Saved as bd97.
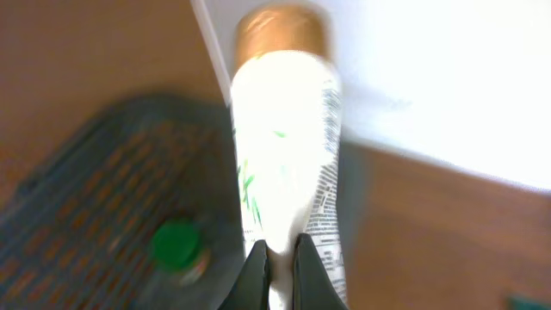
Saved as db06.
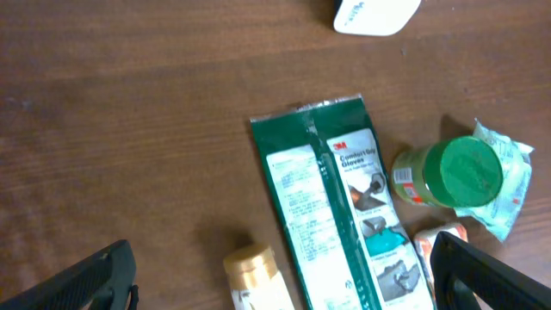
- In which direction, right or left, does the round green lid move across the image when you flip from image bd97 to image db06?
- right
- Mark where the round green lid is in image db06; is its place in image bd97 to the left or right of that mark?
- left
